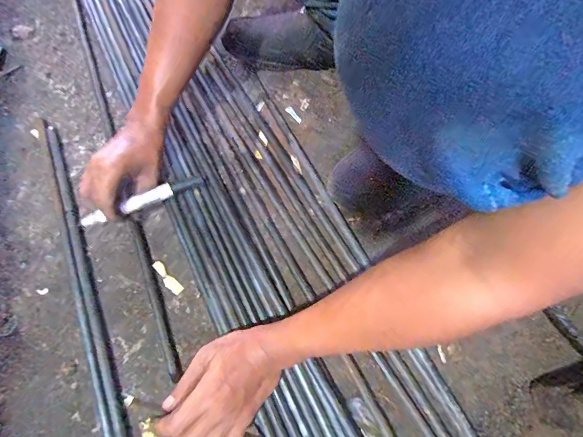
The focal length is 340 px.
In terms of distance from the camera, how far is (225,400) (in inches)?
13.02

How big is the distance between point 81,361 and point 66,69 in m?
0.460

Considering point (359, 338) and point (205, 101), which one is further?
point (205, 101)

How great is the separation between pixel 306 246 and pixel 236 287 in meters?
0.110

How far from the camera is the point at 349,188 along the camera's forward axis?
0.491 meters

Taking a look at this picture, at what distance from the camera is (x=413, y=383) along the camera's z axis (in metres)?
0.403

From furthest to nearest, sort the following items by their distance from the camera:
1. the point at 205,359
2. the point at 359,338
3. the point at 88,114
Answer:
the point at 88,114
the point at 205,359
the point at 359,338

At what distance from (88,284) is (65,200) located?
127mm

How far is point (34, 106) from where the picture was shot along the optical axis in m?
0.527

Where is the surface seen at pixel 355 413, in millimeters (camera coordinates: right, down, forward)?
(75, 230, 398)

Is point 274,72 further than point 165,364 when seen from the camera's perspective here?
Yes

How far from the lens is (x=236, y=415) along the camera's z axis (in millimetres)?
337

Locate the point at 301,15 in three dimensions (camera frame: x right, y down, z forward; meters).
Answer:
(0.015, -0.315, 0.524)

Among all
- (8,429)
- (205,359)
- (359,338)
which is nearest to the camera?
(359,338)

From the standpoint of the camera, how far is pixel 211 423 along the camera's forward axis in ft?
1.064

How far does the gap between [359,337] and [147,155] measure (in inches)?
13.01

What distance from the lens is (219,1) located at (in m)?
0.396

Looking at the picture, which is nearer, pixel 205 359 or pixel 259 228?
pixel 205 359

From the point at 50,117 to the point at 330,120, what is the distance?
43.9 centimetres

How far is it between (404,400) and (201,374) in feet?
0.789

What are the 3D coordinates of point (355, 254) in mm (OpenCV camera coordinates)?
(87, 49, 460)

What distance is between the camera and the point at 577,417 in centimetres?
36.6

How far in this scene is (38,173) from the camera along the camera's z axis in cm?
49.9
